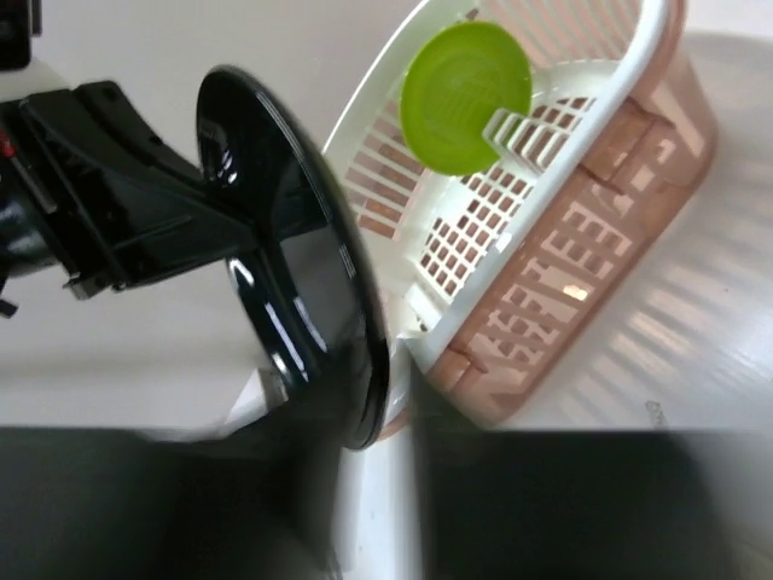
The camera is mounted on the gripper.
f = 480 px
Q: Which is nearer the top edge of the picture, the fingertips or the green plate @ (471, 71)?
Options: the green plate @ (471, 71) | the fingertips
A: the green plate @ (471, 71)
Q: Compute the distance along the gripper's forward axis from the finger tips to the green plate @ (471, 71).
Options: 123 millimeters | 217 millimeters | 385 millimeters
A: 385 millimeters
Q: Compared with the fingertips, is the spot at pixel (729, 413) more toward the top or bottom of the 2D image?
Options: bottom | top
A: bottom
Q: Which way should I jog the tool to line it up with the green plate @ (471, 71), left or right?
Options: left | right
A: right
